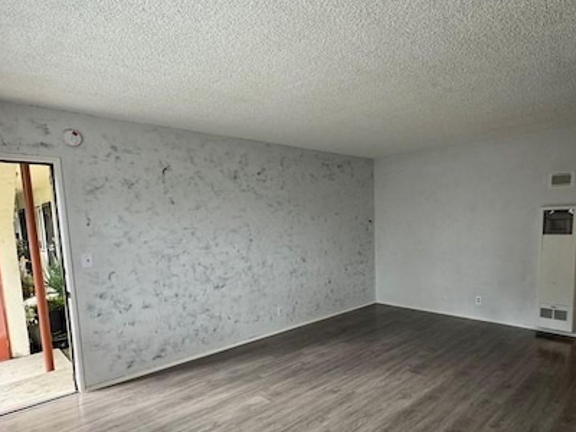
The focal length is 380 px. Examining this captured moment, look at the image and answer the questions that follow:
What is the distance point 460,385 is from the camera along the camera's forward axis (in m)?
3.06

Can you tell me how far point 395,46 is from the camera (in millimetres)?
2212

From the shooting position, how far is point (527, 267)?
4511 millimetres

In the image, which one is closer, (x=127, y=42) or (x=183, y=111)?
(x=127, y=42)

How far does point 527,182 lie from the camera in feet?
14.9

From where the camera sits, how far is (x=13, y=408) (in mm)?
3259

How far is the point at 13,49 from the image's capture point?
234 centimetres

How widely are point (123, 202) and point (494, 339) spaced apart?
433 centimetres

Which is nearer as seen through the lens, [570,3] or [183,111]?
[570,3]

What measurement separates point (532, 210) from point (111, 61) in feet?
15.2

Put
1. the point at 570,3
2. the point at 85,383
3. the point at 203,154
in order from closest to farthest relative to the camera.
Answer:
1. the point at 570,3
2. the point at 85,383
3. the point at 203,154

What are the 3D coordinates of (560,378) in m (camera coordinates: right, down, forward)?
(2.48, 1.47, 3.05)

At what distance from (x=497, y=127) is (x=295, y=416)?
367 centimetres

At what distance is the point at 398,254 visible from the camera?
19.8 ft

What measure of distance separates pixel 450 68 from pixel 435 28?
0.61m

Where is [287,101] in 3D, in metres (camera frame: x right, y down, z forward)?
(0.02, -0.90, 3.24)

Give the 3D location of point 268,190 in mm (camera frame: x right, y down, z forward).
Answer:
(-210, -285, 4933)

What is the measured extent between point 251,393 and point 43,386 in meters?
2.16

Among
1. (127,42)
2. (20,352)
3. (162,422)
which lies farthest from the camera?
(20,352)

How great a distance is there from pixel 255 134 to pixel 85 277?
2255mm

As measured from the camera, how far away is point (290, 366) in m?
3.76

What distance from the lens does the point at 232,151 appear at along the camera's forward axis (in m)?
4.59

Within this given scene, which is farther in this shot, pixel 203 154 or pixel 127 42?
pixel 203 154
